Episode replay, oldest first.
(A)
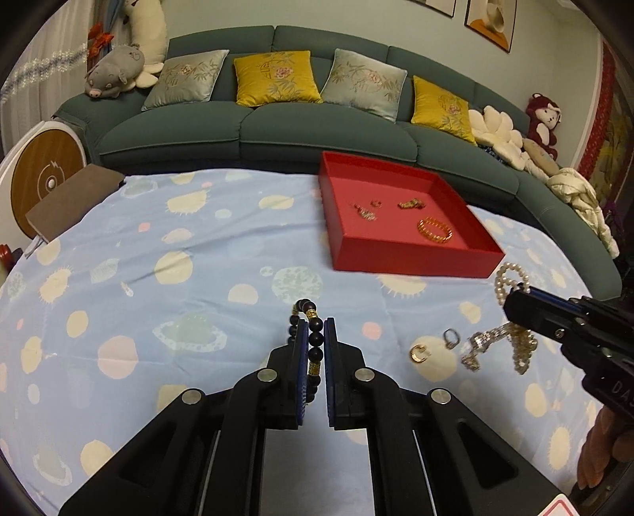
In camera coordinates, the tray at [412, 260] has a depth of 0.261 m.
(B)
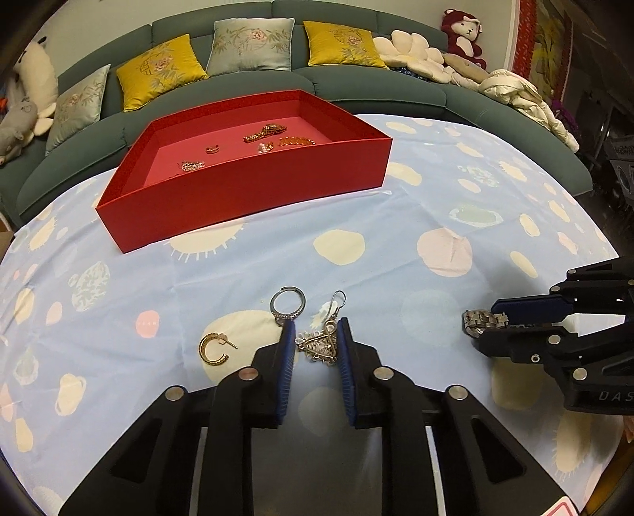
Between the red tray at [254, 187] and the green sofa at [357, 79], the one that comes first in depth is the red tray.
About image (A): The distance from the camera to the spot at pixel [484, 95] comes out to 1.163 m.
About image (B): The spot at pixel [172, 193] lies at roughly 0.142 m from the camera.
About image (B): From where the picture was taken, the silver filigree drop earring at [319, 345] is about 0.120 m away.
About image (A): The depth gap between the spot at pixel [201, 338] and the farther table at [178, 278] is 0.039 m.
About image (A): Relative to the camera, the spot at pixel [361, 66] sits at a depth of 0.971 m.
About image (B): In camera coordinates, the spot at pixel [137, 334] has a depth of 0.118 m.
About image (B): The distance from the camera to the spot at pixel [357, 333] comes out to 0.128 m.
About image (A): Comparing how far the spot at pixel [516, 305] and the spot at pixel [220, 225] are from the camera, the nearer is the spot at pixel [516, 305].
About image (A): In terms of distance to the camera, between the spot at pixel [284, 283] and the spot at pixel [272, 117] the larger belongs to the spot at pixel [272, 117].
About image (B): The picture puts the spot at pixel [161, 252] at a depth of 0.157 m.
